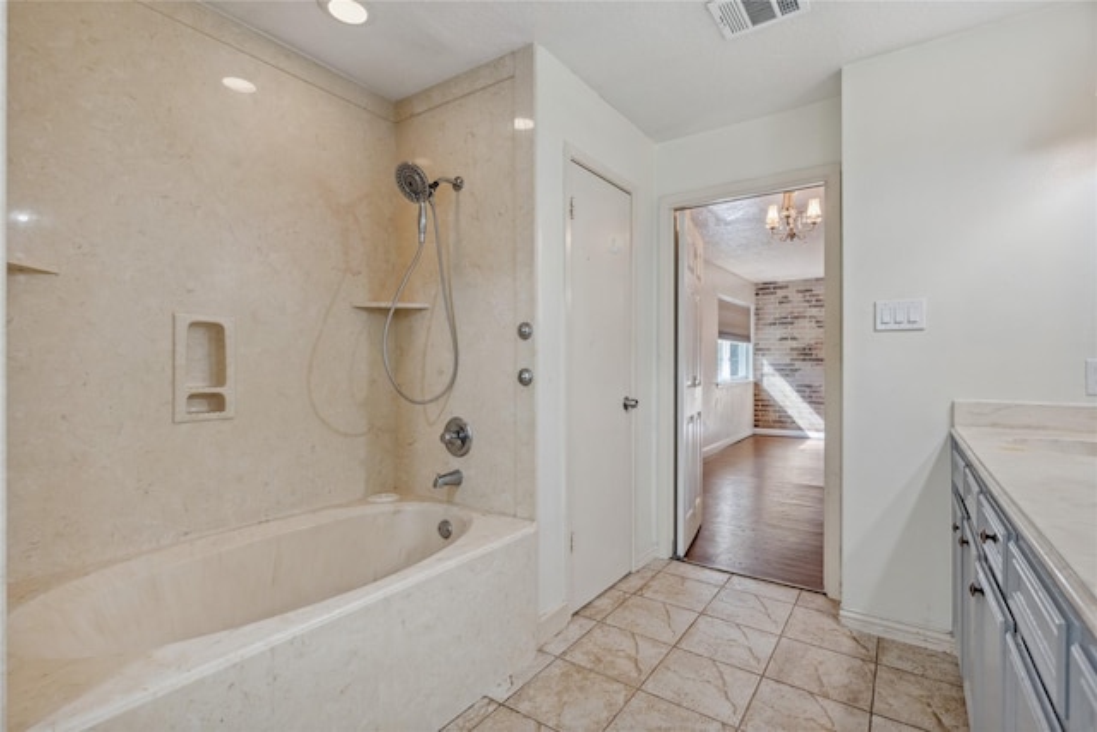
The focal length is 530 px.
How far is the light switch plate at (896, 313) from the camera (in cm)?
210.7
